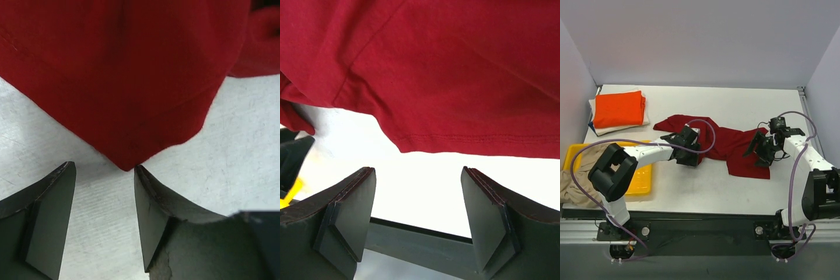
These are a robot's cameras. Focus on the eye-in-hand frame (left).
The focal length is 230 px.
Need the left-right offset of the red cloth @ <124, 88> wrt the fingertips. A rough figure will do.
right by 1 centimeter
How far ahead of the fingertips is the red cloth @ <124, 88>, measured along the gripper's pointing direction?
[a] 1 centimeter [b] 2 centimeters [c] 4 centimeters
b
